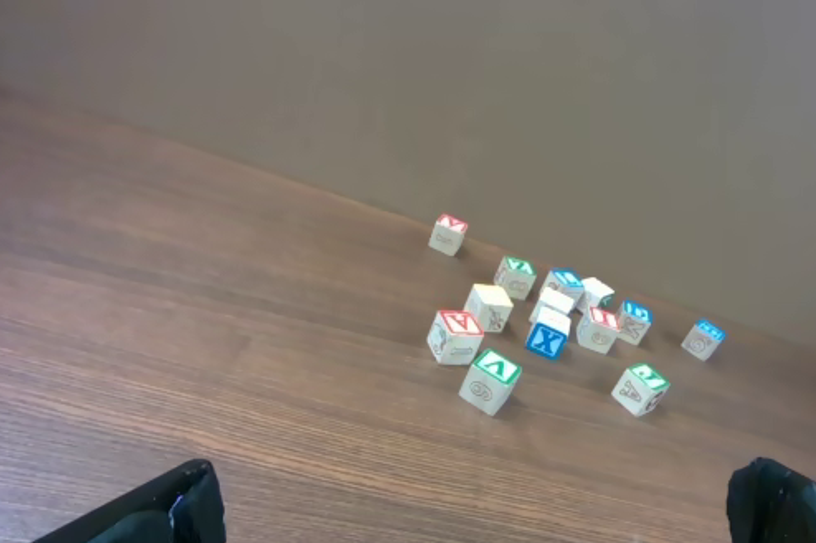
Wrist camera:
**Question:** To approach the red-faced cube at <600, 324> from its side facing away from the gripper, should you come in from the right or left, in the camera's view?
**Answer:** right

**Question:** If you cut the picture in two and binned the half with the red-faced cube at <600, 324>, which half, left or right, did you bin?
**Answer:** right

